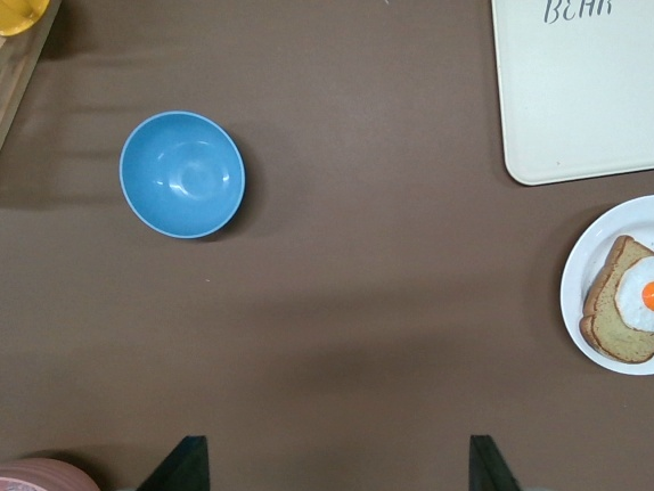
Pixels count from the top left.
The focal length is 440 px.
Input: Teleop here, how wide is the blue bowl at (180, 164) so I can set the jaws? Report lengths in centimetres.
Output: The blue bowl at (180, 164): about 13.2 centimetres.
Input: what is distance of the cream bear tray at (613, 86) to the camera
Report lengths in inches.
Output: The camera is 20.2 inches from the cream bear tray at (613, 86).
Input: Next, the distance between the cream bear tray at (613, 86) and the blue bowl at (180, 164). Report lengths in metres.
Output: About 0.516 metres.
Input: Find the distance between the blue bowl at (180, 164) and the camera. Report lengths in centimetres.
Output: 51.3 centimetres.
